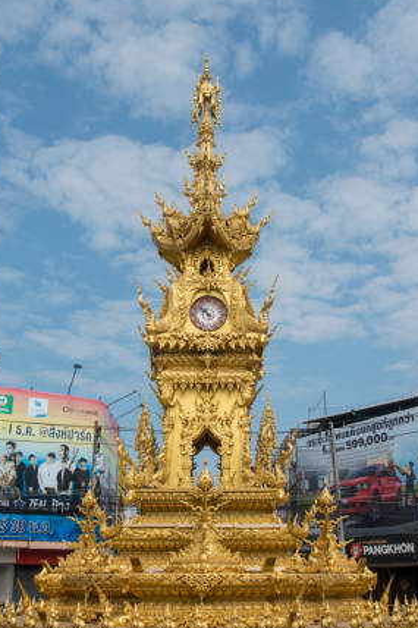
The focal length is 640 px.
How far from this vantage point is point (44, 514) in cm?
4532

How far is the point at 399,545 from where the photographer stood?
35705 mm

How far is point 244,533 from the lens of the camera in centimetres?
1680

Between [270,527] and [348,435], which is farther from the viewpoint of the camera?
[348,435]

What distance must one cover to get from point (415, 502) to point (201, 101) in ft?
111

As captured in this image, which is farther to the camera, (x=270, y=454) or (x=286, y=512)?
(x=286, y=512)

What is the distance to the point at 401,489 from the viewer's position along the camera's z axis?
46844 millimetres

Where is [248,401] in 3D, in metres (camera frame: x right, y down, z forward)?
(1.23, 2.72, 19.82)

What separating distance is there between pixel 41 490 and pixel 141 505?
107ft

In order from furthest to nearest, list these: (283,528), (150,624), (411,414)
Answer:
(411,414)
(283,528)
(150,624)

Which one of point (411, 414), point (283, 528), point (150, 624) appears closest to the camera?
point (150, 624)

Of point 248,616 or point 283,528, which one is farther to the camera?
point 283,528

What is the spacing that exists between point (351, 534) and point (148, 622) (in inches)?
1458

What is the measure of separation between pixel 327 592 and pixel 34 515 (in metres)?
34.4

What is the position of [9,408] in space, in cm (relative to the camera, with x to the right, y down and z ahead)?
(-1541, 732, 4908)

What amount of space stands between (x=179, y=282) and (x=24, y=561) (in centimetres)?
3009

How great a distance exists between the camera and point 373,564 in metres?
37.2

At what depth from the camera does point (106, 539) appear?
16366 millimetres

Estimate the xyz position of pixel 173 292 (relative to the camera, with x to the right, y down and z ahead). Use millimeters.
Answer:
(-1162, -695, 21026)

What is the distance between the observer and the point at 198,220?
21.4m

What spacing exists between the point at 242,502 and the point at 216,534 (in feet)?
11.7

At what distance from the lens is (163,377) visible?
20.1 meters

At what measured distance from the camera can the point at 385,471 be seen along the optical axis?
48.0 meters
